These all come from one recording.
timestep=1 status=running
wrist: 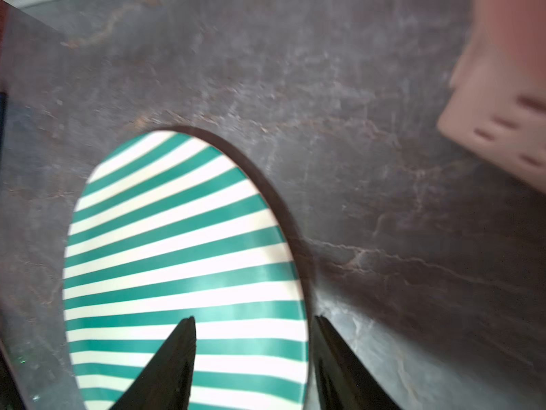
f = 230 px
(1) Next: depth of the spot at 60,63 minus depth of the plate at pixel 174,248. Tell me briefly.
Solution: Roughly 8.0 centimeters farther from the camera.
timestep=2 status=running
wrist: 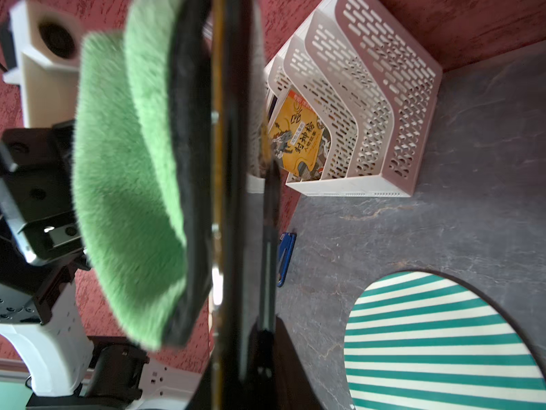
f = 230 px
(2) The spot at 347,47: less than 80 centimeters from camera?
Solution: Yes.
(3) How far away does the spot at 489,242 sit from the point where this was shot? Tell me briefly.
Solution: Roughly 34.9 centimeters from the viewpoint.
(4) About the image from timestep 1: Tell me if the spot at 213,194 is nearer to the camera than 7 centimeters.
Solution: No.
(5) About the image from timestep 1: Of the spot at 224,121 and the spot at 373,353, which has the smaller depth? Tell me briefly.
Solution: Going with the spot at 373,353.
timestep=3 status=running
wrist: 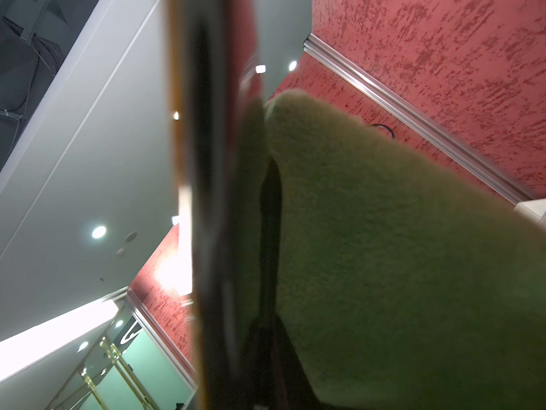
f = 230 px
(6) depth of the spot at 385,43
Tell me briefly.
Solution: It's 54.3 centimeters away.
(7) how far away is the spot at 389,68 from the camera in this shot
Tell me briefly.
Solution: Maybe 60.4 centimeters.
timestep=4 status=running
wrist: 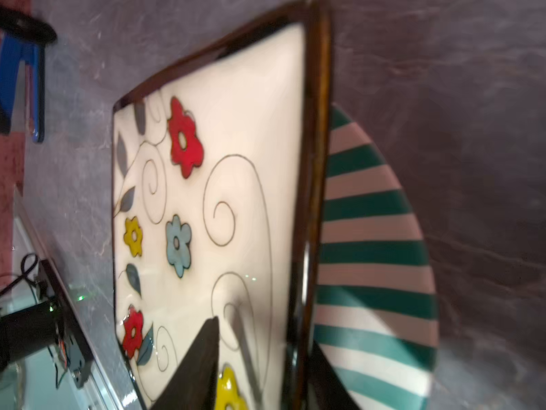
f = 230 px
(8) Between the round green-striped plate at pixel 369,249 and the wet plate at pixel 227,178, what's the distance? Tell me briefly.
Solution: Around 7.1 centimeters, point to point.
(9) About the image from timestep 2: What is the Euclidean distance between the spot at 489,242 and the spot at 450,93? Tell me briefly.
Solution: Approximately 28.0 centimeters.
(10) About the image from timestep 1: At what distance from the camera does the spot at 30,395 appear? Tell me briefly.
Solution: That's 26.2 centimeters.
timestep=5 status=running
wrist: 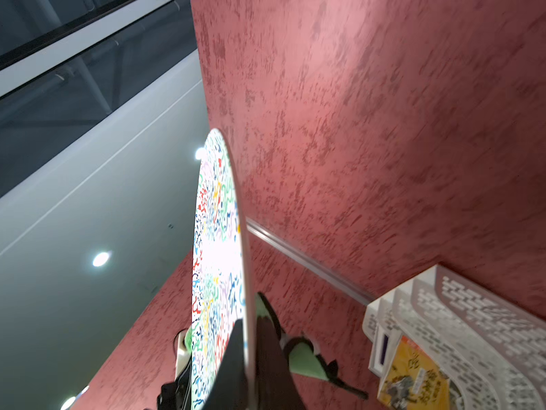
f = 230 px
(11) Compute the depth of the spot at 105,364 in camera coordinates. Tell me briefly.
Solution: It's roughly 70.6 centimeters from the lens.
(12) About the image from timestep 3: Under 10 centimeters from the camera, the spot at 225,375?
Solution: Yes.
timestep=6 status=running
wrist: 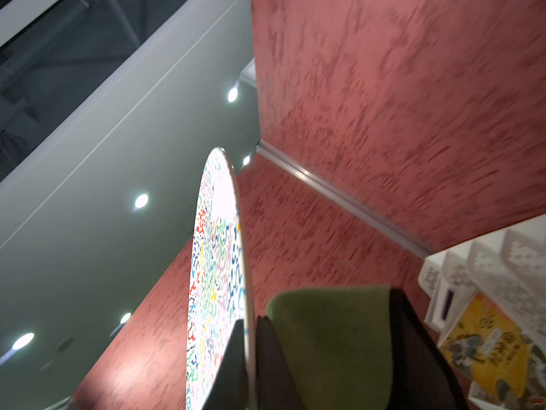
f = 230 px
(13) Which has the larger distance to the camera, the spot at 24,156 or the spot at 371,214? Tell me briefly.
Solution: The spot at 24,156 sits farther back.
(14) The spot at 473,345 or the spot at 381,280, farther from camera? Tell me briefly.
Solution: The spot at 381,280, I'd say.
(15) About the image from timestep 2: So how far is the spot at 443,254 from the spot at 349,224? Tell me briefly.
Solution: Just about 20.1 centimeters.
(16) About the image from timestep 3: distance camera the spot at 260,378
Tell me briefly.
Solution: It's roughly 6.8 centimeters from the lens.
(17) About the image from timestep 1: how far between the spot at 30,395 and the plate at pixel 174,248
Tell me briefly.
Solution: Around 31.4 centimeters.
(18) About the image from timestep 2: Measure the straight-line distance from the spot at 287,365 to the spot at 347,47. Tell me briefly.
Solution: Just about 54.9 centimeters.
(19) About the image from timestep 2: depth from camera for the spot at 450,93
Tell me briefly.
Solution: 47.4 centimeters.
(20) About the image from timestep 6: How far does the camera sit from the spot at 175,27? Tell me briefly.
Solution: It's 154.0 centimeters away.
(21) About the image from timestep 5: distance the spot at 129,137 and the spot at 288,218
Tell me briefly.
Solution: Roughly 157.6 centimeters in a straight line.
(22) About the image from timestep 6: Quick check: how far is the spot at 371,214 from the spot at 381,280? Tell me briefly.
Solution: It's about 20.6 centimeters.
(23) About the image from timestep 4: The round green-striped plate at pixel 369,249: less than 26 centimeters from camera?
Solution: Yes.
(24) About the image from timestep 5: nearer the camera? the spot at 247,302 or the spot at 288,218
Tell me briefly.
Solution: Pretty sure it's the spot at 247,302.
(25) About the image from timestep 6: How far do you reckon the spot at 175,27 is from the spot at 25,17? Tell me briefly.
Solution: About 88.9 centimeters, straight-line.
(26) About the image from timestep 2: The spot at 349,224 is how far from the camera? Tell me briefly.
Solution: It's 57.0 centimeters away.
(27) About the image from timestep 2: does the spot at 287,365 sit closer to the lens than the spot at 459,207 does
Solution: Yes.
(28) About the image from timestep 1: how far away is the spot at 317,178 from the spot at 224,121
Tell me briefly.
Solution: That's roughly 7.6 centimeters.
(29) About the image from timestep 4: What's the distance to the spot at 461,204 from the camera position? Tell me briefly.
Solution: Estimated at 9.7 centimeters.
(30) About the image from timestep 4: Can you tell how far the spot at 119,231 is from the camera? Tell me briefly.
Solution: Maybe 20.0 centimeters.
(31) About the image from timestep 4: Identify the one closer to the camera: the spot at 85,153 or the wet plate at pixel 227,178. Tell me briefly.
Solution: The closer one is the wet plate at pixel 227,178.
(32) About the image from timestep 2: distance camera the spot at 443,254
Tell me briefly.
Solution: Roughly 39.0 centimeters from the viewpoint.
